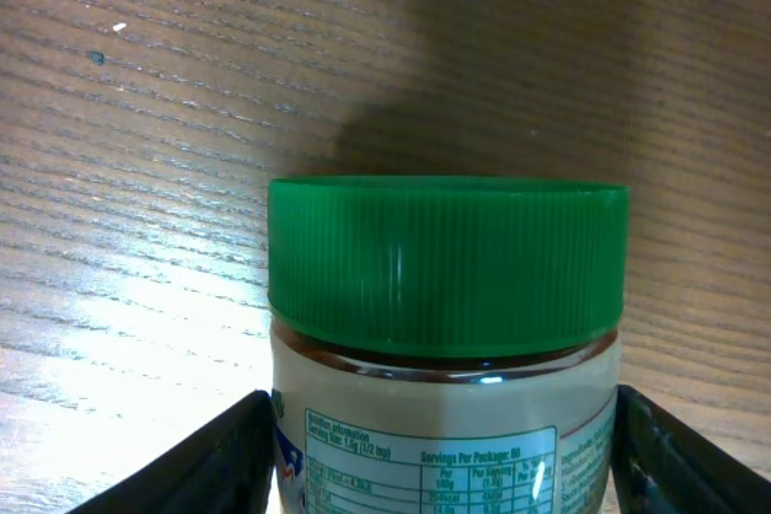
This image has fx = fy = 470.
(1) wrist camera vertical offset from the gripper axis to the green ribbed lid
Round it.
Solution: up: 0.04 m
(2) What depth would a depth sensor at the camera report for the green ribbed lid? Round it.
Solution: approx. 0.06 m
